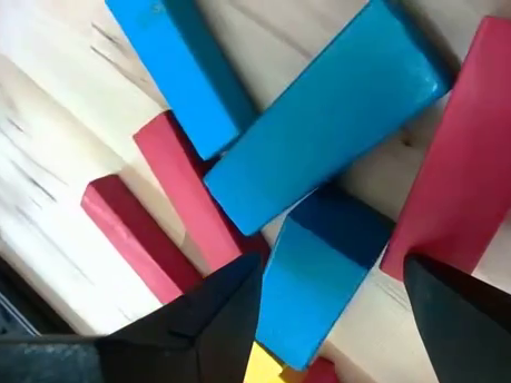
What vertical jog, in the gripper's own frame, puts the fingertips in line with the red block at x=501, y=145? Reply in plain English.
The red block at x=501, y=145 is 0.040 metres up.
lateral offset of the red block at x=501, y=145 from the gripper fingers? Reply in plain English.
Around 0.036 metres right.
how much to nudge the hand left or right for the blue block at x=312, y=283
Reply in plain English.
Maybe 0.007 metres left.
